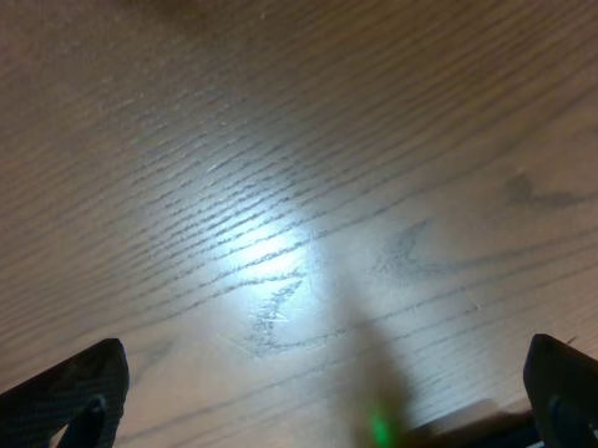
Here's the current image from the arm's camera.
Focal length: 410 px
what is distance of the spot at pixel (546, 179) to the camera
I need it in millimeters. 209 mm
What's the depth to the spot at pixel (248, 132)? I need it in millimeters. 187 mm
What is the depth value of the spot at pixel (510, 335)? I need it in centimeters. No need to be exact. 26 cm
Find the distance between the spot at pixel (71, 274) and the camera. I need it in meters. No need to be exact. 0.21 m
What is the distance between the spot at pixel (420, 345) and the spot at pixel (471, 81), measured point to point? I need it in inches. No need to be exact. 6 in
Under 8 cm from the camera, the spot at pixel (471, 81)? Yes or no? no
